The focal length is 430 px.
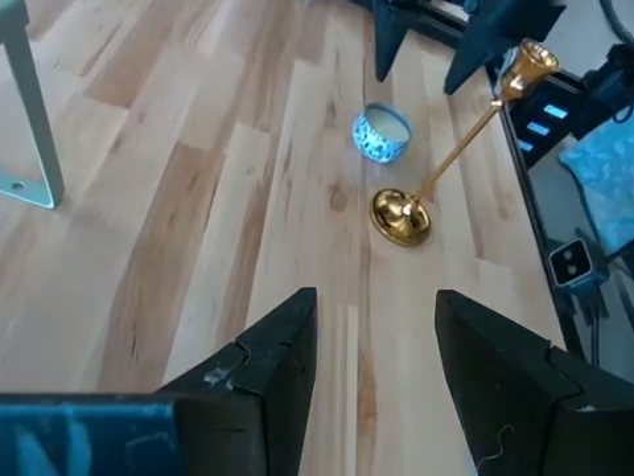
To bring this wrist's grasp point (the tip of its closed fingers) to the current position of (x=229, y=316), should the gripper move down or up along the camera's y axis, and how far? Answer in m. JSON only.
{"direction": "down", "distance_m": 0.036}

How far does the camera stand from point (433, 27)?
2.262 ft

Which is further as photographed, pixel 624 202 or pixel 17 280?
pixel 624 202

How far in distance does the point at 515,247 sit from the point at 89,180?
42.3cm

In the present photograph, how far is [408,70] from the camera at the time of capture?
60.7cm

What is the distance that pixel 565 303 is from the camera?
0.438 meters

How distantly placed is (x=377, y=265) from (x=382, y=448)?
153mm

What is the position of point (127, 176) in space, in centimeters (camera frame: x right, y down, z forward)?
(-14.8, -4.8, 34.3)

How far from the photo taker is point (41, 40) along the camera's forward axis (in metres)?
0.389

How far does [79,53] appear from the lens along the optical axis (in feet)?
1.305

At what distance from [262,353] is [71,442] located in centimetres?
3.7

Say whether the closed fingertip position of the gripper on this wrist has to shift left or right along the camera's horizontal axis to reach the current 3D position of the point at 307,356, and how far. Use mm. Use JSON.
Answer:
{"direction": "left", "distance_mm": 18}

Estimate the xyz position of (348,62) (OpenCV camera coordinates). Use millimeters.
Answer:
(41, -229, 559)

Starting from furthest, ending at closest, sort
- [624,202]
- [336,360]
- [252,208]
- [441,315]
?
[624,202] > [252,208] > [336,360] > [441,315]

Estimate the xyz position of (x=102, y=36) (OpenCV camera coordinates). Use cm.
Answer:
(-20.5, -19.3, 42.0)

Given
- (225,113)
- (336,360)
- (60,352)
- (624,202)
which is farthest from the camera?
(624,202)

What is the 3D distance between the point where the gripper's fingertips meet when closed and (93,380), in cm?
21.8

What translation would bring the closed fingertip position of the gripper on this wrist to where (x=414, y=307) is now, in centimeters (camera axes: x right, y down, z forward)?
(7.0, 4.1, 26.3)

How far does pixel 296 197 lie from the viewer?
1.293 ft

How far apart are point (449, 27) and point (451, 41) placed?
0.031 m

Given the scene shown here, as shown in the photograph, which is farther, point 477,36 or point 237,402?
point 477,36

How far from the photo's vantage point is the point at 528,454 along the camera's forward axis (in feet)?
0.207

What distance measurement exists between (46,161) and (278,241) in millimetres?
169

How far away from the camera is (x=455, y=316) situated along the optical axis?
0.293 feet

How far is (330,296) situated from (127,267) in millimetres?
152

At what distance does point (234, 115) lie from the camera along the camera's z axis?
1.394 ft

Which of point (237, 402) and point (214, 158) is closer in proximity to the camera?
point (237, 402)
